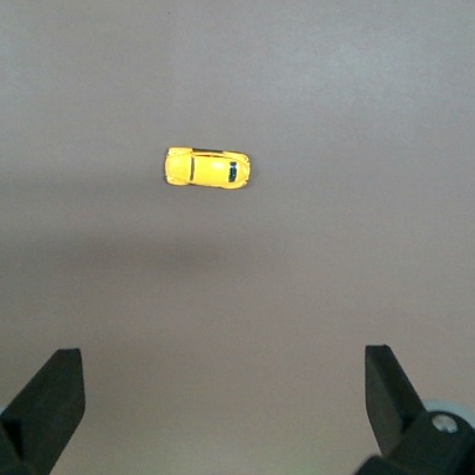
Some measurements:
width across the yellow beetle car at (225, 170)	5 centimetres.
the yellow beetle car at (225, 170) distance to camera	58 centimetres.
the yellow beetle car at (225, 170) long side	10 centimetres.
